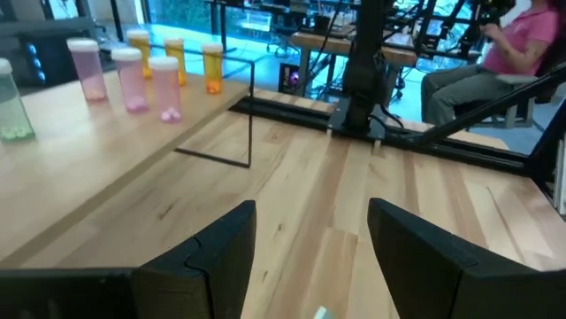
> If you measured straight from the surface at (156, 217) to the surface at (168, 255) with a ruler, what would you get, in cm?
35.5 centimetres
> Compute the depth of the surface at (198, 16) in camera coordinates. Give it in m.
4.170 metres
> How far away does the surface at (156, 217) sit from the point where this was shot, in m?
0.382 metres
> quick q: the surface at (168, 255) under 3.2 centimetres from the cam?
No
